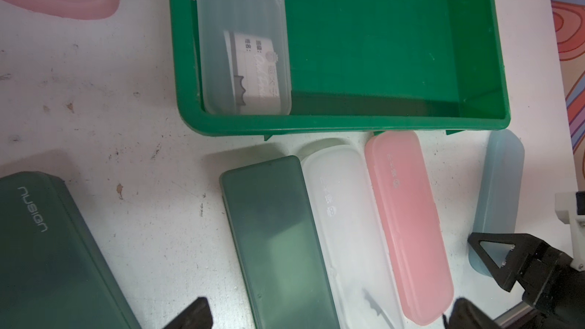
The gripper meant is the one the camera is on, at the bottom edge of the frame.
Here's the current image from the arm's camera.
> how far sideways is the frosted case @ 351,238 from the tool tip
Answer in millimetres.
23 millimeters right to line up with the frosted case @ 351,238.
> The storage box @ 380,27: how do the jaws need to move on all three axes to get there (millimetres)?
I'd say 65 millimeters right, 99 millimeters up and 287 millimeters forward.
> How close are the fingertips to the pink case @ 393,150, distance-wise (millimetres)?
Estimated at 216 millimeters.
> What about the dark green case @ 270,216, within 160 millimeters of the jaw tips? (Y/N)
Y.
